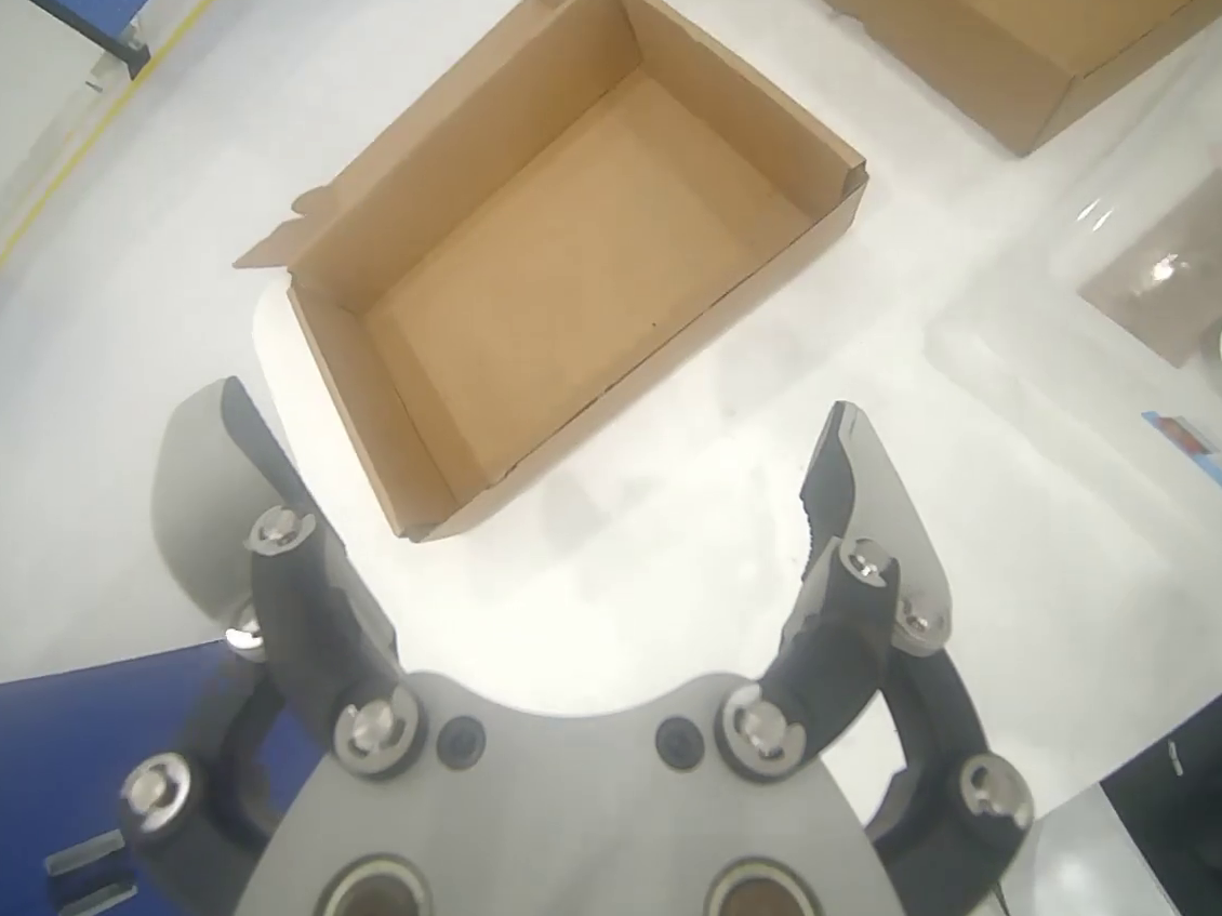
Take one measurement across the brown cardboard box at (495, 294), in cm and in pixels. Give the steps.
Actual size ≈ 31.7 cm
Opposite edges: (355, 444), (726, 49)
Apparent size = √((726 - 355)² + (444 - 49)²) = 542 px
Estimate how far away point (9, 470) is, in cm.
191.8
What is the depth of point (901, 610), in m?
0.081
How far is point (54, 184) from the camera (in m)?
2.280
